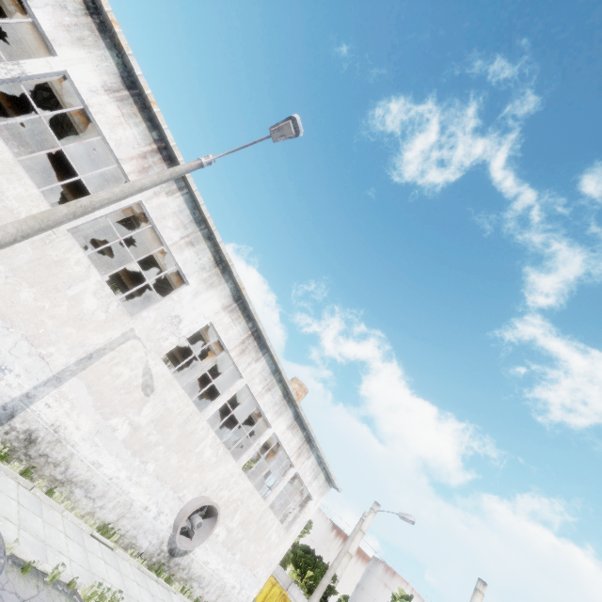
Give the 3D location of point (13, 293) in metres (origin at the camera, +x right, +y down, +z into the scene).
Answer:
(-8.82, -0.25, 9.24)

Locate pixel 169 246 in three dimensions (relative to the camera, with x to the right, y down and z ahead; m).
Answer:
(-5.31, -2.19, 12.19)

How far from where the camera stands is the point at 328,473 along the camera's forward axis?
21969 millimetres

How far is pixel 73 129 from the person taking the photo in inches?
711

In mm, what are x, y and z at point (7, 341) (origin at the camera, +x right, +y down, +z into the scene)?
(-9079, 1264, 9297)

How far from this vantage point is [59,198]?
23.6 metres

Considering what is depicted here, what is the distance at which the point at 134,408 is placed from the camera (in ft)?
39.9

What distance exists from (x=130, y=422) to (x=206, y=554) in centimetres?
922

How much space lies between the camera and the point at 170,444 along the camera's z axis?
1344 centimetres

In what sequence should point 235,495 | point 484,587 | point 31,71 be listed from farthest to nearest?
point 484,587 → point 235,495 → point 31,71

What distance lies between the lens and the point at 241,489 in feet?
54.6

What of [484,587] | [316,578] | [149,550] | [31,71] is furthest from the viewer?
[484,587]

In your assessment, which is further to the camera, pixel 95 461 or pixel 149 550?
pixel 149 550

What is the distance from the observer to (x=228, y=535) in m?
16.5

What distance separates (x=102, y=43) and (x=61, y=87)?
3092mm

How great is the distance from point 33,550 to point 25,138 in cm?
2363

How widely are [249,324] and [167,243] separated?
18.2ft

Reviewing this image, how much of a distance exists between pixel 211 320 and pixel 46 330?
582 centimetres

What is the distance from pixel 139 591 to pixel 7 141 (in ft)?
302

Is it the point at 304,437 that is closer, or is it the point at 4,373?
the point at 4,373

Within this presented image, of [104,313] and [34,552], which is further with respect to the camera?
[104,313]

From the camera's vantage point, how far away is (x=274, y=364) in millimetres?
16953

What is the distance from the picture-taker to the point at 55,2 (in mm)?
8953
